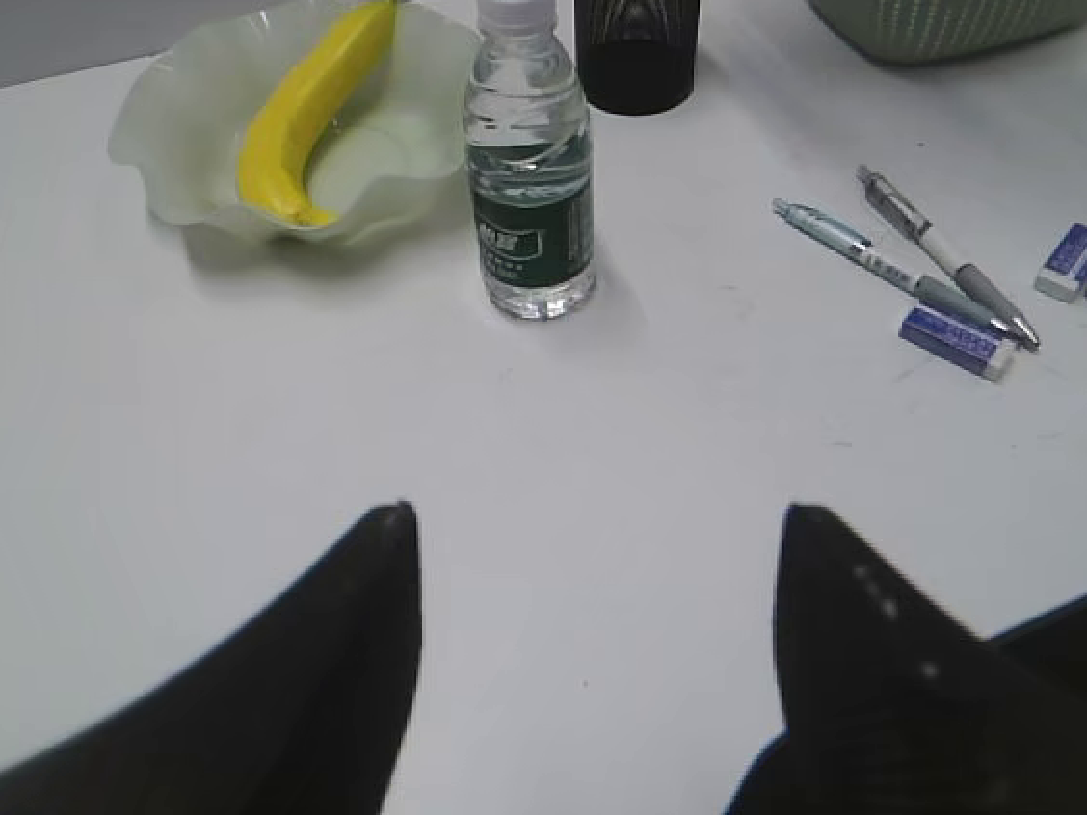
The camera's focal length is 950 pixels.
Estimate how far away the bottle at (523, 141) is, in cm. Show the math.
Real size ~ 5.4 cm
Opposite edges: (467, 143), (590, 139)
Apparent size = sqrt((590 - 467)**2 + (143 - 139)**2) = 123 px
Depth = focal length * real size / apparent size = 950 * 5.4 / 123 = 41.7 cm
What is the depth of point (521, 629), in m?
0.373
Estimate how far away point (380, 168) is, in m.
0.568
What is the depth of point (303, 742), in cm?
7.7
